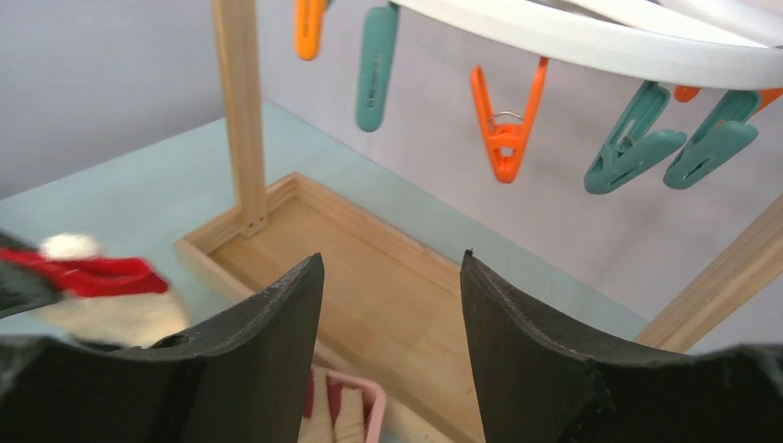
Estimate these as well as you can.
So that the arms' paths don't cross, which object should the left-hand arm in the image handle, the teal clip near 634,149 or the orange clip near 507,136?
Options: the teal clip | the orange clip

the orange clip

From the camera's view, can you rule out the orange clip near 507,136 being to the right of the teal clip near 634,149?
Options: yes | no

yes

